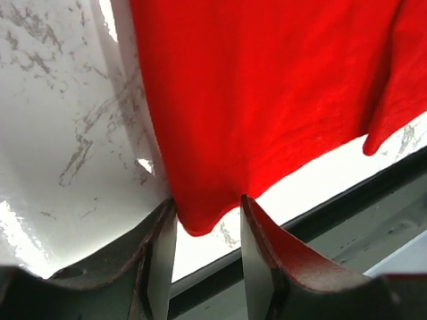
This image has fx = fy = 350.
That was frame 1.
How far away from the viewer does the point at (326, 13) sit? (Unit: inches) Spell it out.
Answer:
Five inches.
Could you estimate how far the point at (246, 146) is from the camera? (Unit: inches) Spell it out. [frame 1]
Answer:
Six inches.
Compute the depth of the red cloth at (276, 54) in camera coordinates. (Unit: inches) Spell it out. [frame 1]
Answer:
Five inches.
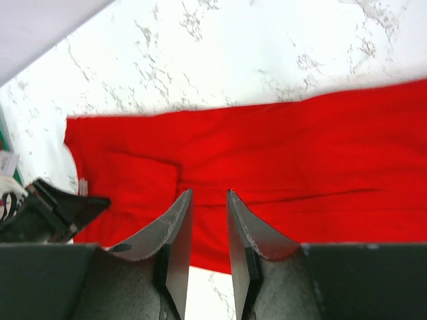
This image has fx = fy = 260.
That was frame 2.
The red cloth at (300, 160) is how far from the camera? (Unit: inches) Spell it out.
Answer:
Thirteen inches.
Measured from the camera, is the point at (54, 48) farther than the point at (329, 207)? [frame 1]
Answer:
No.
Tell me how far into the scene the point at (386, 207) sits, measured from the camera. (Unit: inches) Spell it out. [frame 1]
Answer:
Eleven inches.
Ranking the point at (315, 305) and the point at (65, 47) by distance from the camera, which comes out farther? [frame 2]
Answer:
The point at (65, 47).
